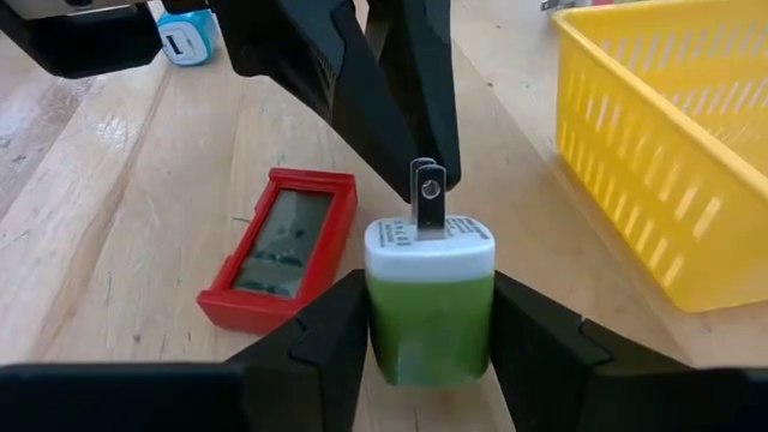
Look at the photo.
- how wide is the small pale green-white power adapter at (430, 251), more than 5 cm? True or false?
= false
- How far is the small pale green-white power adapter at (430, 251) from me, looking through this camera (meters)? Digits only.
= 0.082
